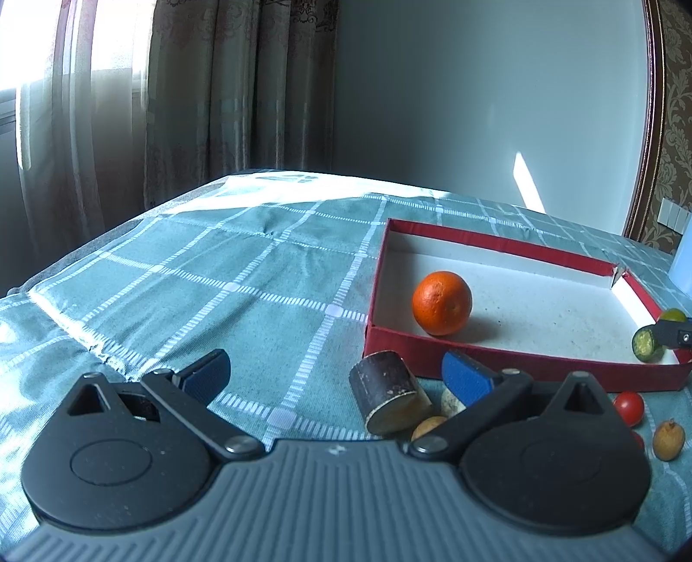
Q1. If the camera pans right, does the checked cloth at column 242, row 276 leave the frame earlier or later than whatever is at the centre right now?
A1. earlier

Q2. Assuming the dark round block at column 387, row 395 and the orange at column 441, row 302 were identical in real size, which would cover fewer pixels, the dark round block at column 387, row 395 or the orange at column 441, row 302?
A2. the orange

